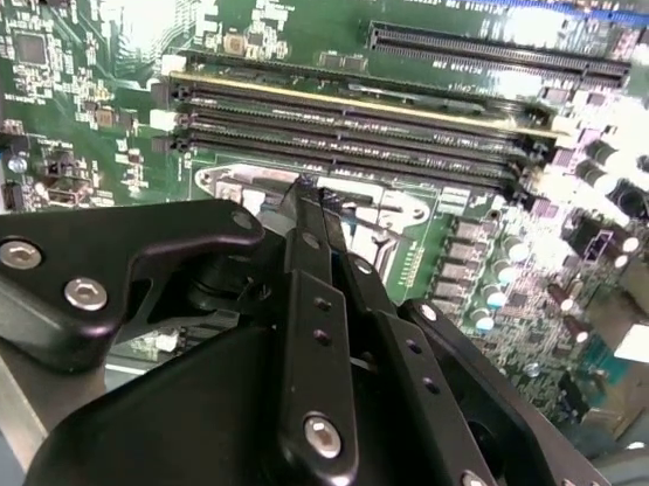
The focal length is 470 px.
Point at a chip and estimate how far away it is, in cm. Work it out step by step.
Pixel: (29, 44)
Edges: (15, 49), (45, 49)
Size in the image = 45 − 15 = 30 px
True size ≈ 1.2 cm
Depth = focal length × true size ÷ size in the image = 470 × 1.2 ÷ 30 = 18.8 cm
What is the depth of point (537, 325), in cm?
22.5
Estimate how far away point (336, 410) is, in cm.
6.7
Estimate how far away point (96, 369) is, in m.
0.074
